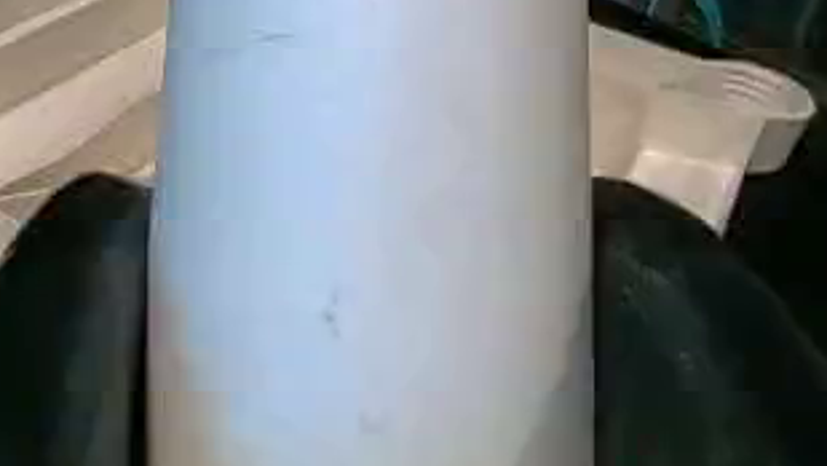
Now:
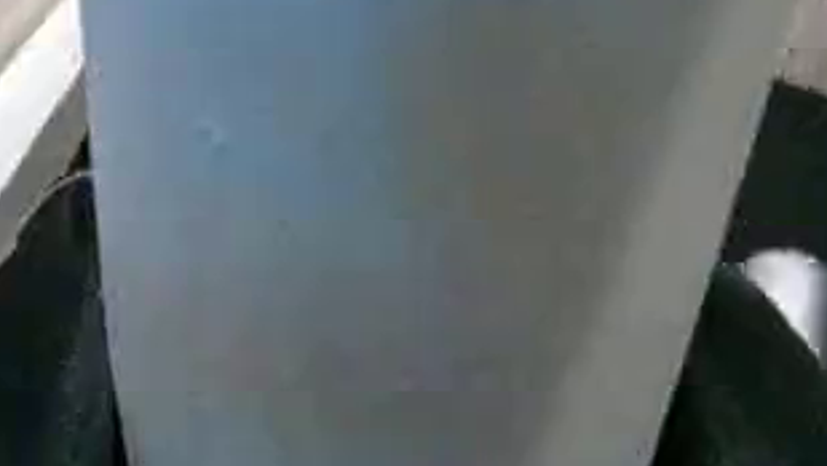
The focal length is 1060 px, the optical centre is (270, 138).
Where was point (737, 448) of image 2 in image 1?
on the gripper
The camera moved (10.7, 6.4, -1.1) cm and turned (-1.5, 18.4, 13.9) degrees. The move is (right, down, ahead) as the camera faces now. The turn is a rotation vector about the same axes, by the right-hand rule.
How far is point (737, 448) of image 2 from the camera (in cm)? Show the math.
Match in image 1: it moves with the camera, so can't triangulate
Depth ≈ 6.4 cm
